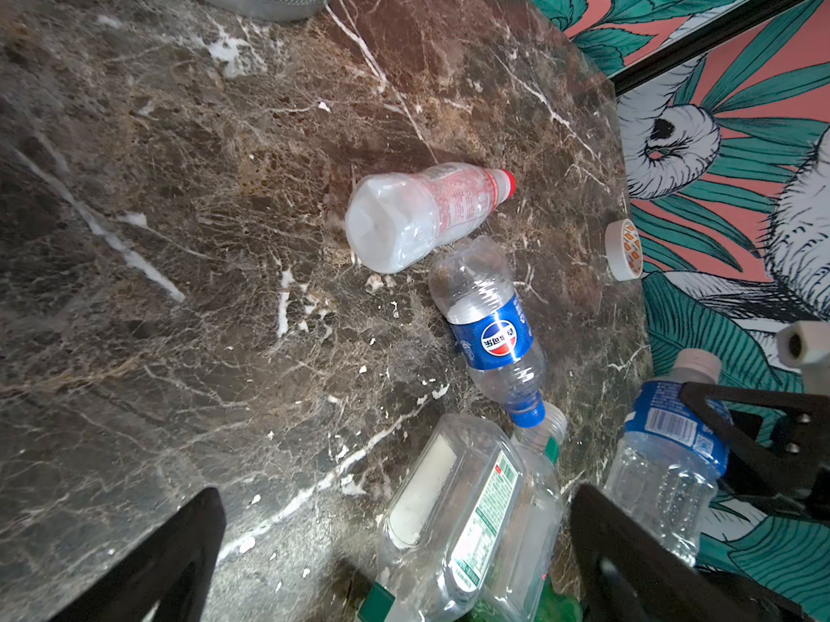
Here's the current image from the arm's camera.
Ranking the objects by how close they appear to the image's bottom edge, closest first, does the blue-labelled bottle located at (x=472, y=289) rank above the white-capped bottle located at (x=444, y=522)?

no

If the image is revealed gradually from the bottom up, which of the blue-labelled bottle located at (x=472, y=289) or the white-capped bottle located at (x=444, y=522) appears first?

the white-capped bottle

